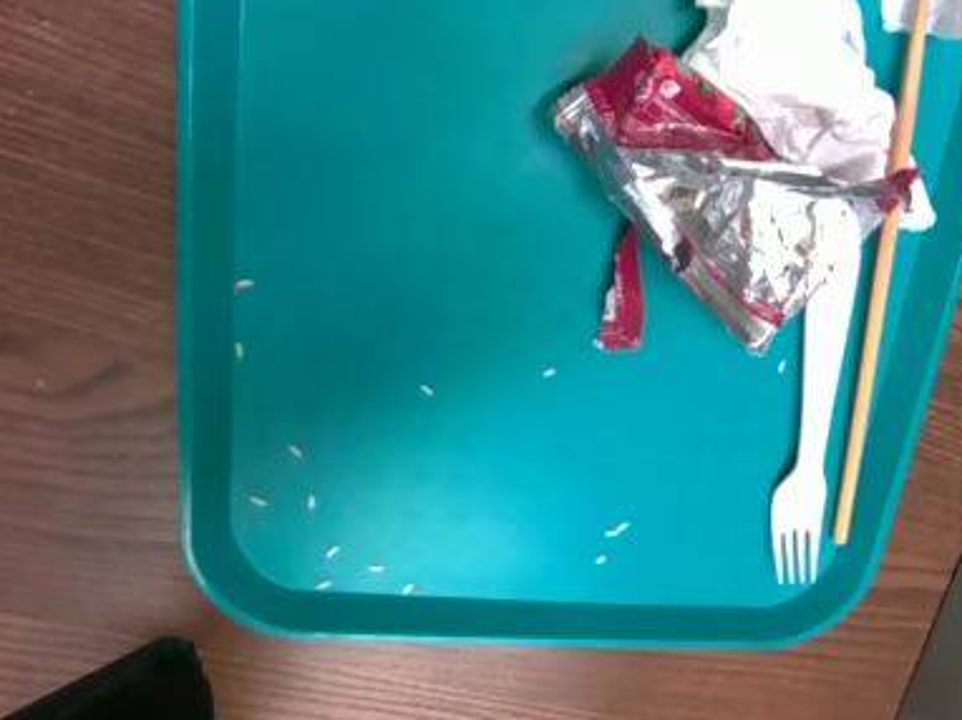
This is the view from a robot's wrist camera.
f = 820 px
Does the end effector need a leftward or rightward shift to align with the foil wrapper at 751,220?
right
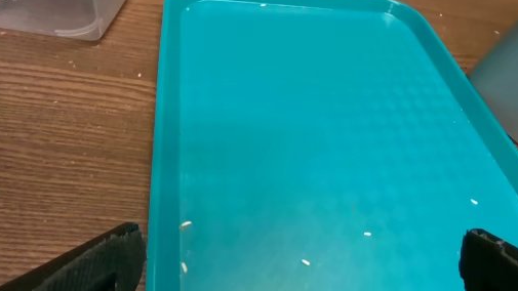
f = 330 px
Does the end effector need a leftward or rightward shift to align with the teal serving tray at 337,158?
right
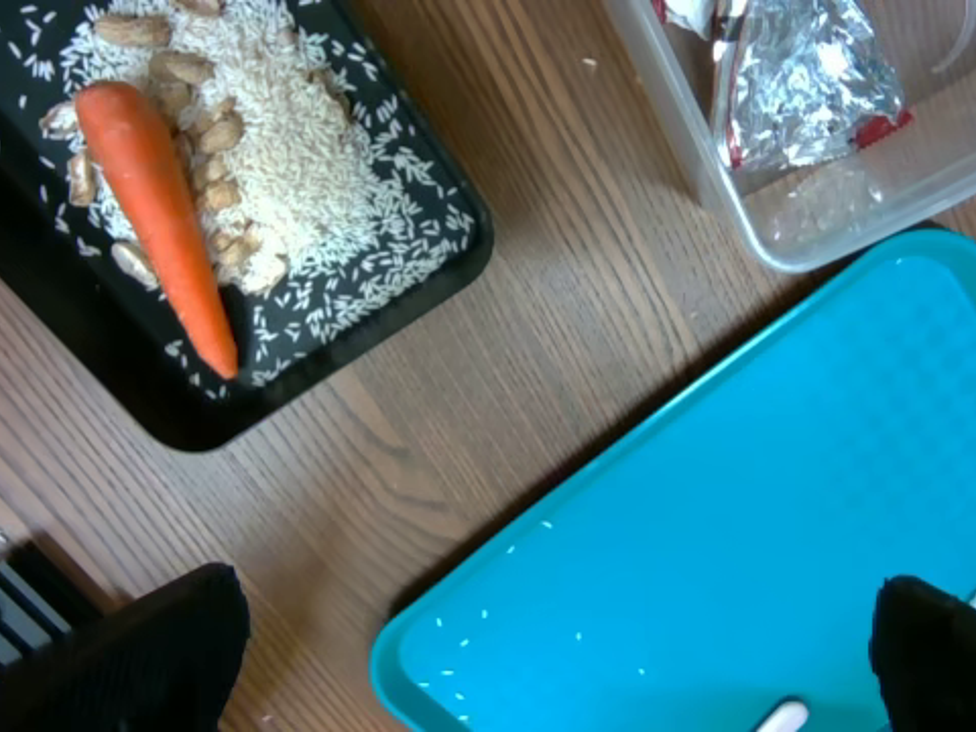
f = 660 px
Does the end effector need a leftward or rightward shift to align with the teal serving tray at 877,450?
right
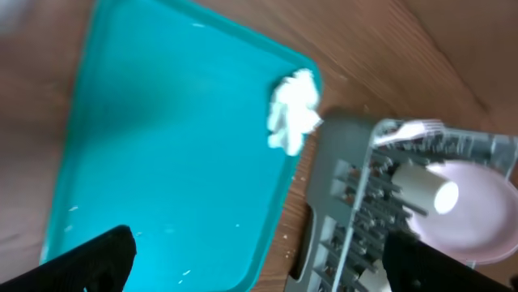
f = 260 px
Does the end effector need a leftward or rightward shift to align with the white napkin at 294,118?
right
